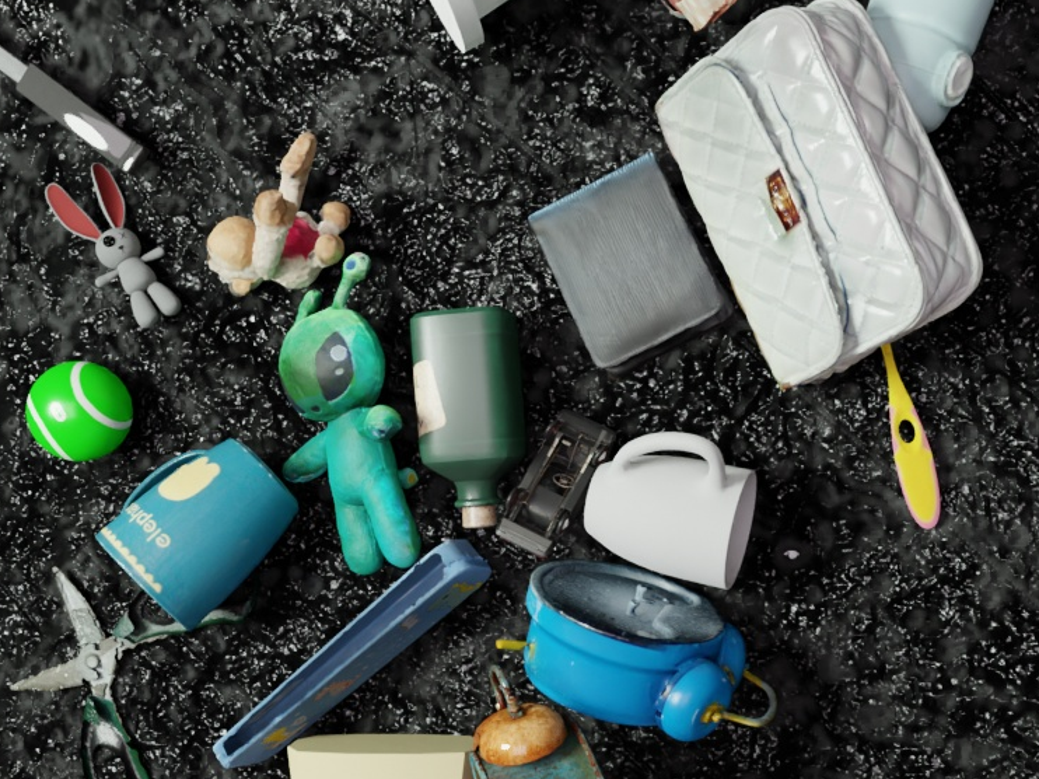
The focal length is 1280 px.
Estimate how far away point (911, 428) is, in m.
0.750
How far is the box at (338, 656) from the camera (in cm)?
80.6
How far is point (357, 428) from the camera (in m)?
0.765
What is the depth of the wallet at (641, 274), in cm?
78.3
